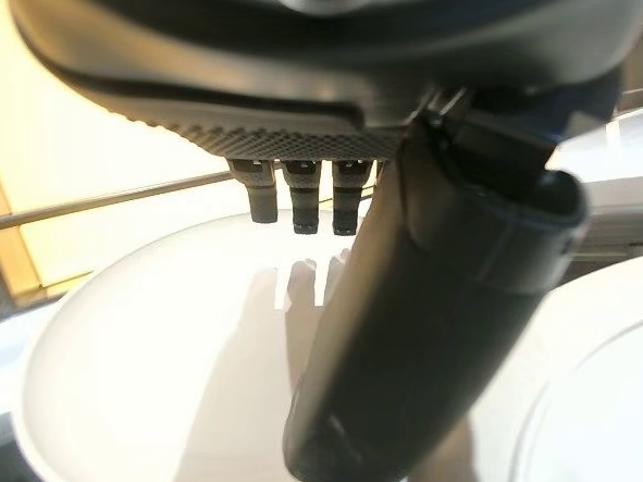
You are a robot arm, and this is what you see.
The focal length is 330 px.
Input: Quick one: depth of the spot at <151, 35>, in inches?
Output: 1.8 inches
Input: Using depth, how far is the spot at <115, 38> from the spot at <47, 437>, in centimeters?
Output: 12.4 centimeters
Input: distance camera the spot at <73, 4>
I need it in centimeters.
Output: 4.3 centimeters
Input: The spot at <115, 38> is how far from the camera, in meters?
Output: 0.046 meters
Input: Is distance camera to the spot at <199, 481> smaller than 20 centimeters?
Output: yes
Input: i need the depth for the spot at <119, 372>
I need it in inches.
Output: 5.6 inches
